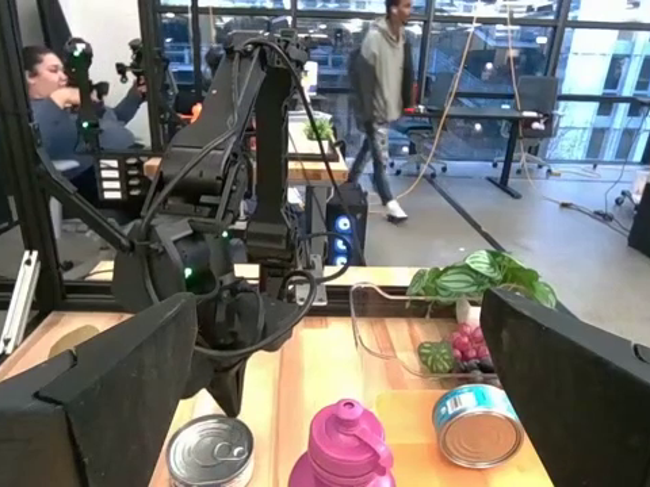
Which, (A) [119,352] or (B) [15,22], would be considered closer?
(A) [119,352]

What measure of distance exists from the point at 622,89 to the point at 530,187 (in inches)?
50.38

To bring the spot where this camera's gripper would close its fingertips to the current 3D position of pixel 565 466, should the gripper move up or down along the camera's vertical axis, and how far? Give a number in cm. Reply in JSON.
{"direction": "down", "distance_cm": 2.3}

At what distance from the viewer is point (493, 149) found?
4.671 meters

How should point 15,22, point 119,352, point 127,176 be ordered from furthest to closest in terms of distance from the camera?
point 127,176, point 15,22, point 119,352

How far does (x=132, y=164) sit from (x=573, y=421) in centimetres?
190.7

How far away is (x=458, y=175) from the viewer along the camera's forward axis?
195.63 inches

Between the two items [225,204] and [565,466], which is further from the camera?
[225,204]

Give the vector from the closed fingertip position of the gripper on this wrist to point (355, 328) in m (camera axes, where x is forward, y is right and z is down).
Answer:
(0.557, 0.039, 0.109)

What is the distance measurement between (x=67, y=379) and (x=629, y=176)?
5707mm

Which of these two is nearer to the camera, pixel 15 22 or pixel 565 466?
pixel 565 466

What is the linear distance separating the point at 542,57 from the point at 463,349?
4.666 metres

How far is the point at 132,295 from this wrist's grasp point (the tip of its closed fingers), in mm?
275

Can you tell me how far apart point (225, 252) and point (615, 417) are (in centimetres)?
36.1

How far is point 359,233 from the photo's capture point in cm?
253.9

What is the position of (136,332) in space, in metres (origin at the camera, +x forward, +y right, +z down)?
(0.079, -0.035, 0.016)

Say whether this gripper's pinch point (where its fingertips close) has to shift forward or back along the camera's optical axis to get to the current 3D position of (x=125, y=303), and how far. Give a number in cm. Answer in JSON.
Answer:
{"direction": "forward", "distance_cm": 22.7}

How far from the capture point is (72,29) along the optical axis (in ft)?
10.619

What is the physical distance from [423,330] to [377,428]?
444mm

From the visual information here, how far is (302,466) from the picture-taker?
0.931 feet

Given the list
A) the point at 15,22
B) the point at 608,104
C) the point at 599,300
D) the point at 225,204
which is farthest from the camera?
the point at 608,104

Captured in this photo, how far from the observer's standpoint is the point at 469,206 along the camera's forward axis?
4.104 metres

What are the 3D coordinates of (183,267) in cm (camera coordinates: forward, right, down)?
(33.5, -10.9, 1.8)

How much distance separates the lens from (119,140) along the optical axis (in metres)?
1.821

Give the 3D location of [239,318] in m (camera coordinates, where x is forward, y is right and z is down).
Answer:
(0.409, -0.081, 0.070)

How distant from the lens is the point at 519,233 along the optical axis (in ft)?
11.673

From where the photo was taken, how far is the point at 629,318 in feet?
8.038
